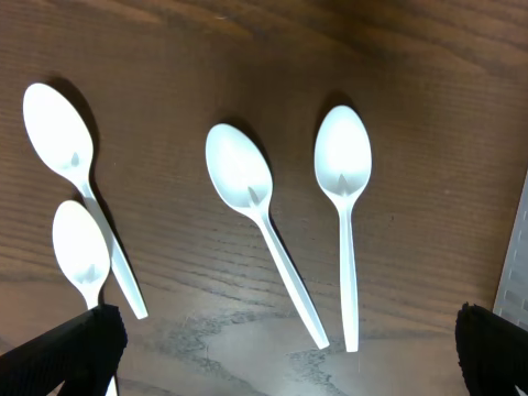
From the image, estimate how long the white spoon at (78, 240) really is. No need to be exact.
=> approx. 7 cm
